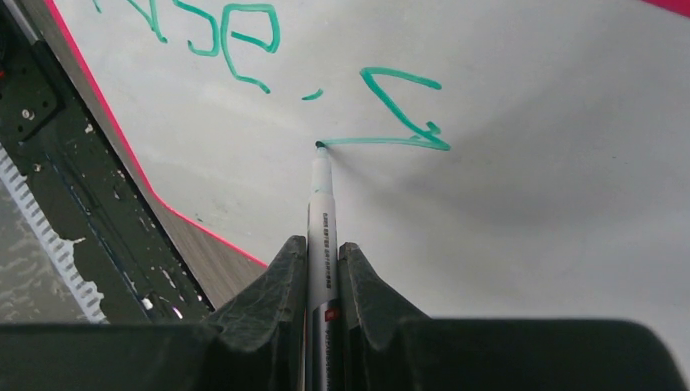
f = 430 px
[request] What's the camera's distance to the spot at pixel (169, 114)?
[reply] 23.3 centimeters
[request] What's the camera's distance to the spot at pixel (84, 208)?
[reply] 41.9 centimeters
[request] What's the camera's distance to the spot at pixel (54, 224)?
[reply] 42.8 centimeters
